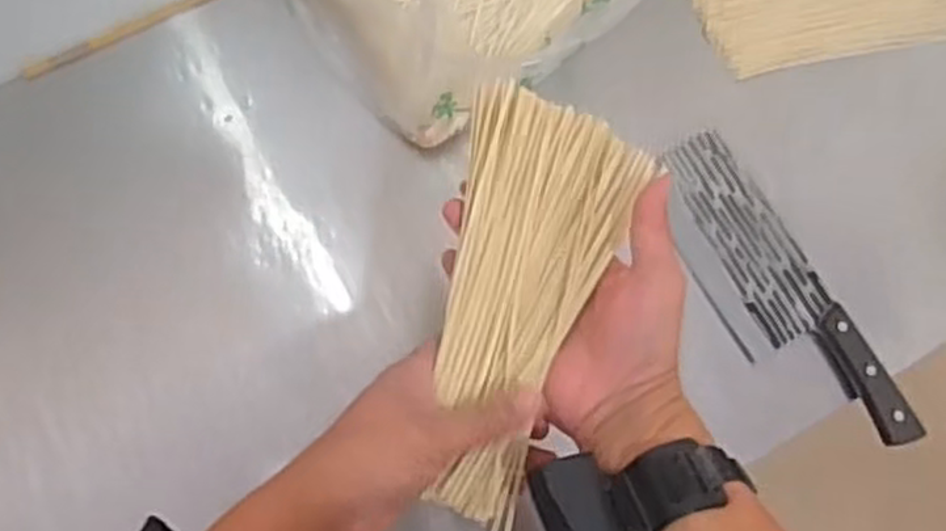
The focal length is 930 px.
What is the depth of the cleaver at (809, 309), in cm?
79.4
